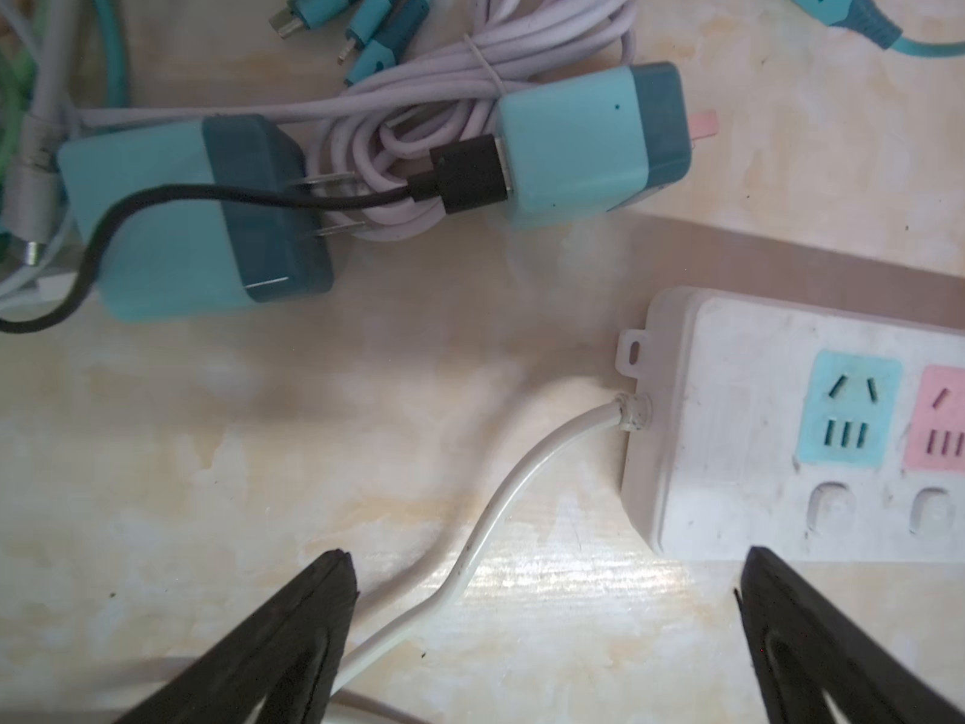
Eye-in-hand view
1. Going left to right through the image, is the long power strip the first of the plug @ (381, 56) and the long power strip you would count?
No
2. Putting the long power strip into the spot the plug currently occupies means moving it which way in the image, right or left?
Left
